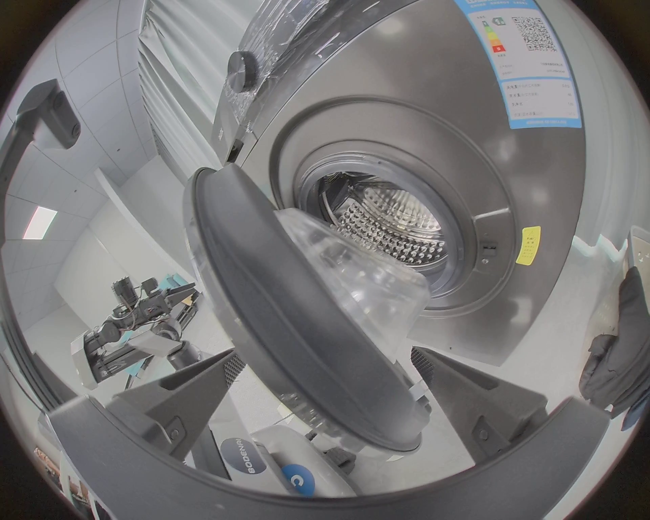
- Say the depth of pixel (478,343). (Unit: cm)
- It's about 29.7 centimetres away.
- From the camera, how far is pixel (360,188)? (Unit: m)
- It's roughly 0.598 metres from the lens.
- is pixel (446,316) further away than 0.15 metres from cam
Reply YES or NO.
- YES
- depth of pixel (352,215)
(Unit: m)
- It's 0.612 metres away.
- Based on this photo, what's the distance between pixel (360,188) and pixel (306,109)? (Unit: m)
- They're about 0.463 metres apart.
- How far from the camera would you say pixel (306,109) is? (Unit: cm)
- Its depth is about 16.6 centimetres.
